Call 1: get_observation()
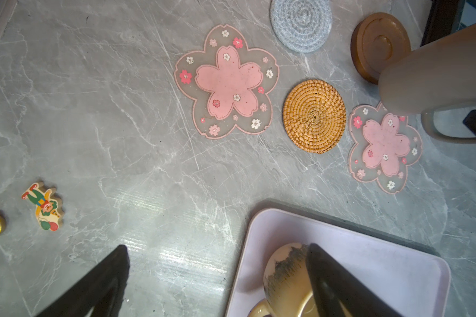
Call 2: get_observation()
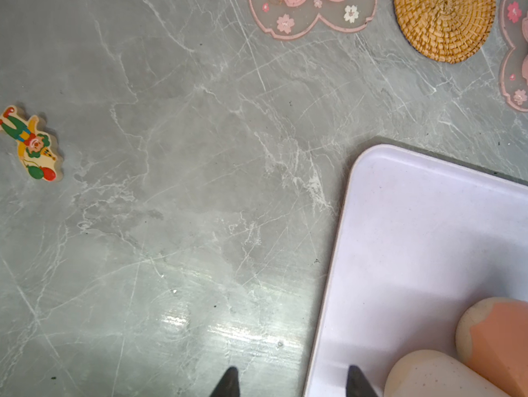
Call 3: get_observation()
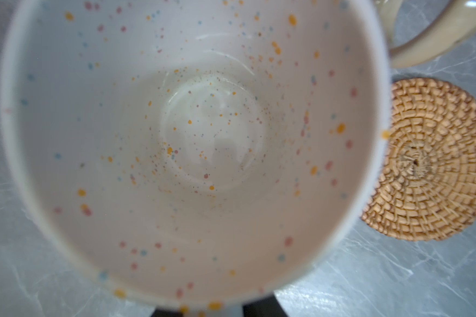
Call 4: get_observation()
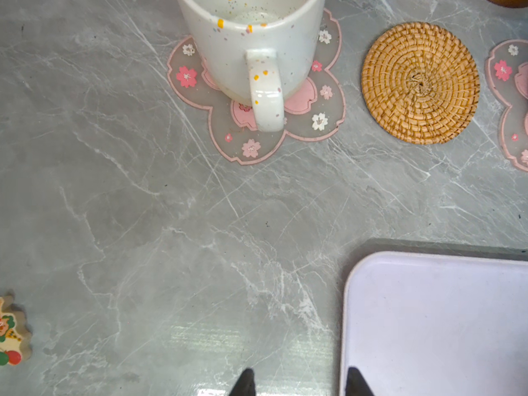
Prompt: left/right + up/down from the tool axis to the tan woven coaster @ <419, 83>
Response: Jog 4.2 in to the right and 3.2 in up.

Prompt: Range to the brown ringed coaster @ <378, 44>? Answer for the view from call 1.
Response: 12.0 in, roughly.

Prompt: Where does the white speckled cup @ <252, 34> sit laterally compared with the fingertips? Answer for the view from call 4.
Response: Around 1.0 in to the left.

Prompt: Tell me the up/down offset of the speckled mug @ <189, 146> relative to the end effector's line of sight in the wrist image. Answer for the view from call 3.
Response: Shift 1.4 in up to line up.

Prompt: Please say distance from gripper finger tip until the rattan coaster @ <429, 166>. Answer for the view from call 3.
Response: That's about 6.2 in.

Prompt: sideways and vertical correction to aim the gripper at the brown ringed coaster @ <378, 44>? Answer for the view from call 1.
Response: Move the gripper 10.5 in to the right and 3.9 in up.

